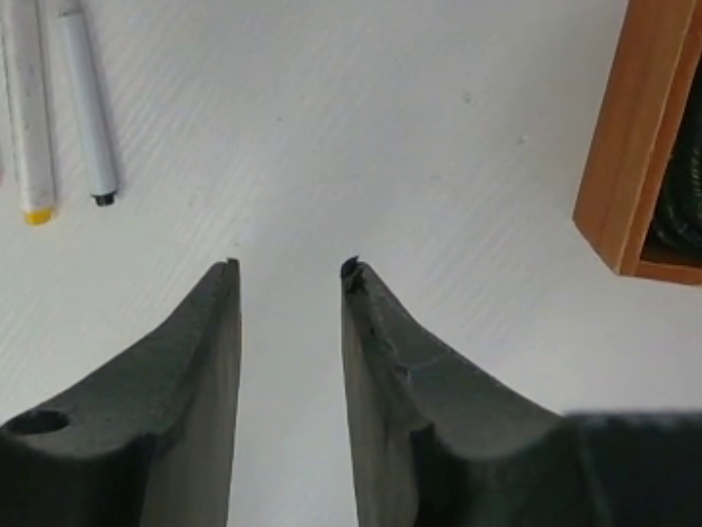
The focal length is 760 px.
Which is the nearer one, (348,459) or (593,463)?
(593,463)

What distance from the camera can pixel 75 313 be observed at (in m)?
0.31

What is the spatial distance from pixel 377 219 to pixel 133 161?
9.5 centimetres

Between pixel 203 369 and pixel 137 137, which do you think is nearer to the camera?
pixel 203 369

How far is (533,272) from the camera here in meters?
0.30

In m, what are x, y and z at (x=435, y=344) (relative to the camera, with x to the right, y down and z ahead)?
(0.011, 0.010, 0.104)

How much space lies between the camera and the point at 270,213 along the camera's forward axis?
292 mm

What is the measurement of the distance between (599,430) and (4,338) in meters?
0.32

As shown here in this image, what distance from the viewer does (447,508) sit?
0.171 ft

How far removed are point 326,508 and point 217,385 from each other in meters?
0.27

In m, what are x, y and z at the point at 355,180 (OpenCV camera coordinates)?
(0.002, -0.032, 0.287)

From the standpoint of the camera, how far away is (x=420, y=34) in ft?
0.87

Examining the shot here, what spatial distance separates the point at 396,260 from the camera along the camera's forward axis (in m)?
0.30

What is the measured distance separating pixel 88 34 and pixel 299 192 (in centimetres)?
9.6

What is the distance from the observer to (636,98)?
9.77 inches

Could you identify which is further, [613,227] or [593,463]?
[613,227]

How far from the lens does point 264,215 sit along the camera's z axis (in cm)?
29.2

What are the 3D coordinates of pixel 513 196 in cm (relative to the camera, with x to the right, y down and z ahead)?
(6.1, -2.6, 29.2)

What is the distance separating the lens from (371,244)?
29.8cm

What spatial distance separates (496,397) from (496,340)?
236 millimetres

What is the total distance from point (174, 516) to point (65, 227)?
9.85 inches

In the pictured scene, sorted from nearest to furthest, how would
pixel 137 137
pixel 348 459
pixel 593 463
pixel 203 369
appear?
pixel 593 463 < pixel 203 369 < pixel 137 137 < pixel 348 459

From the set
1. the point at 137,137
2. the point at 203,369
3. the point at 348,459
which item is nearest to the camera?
the point at 203,369
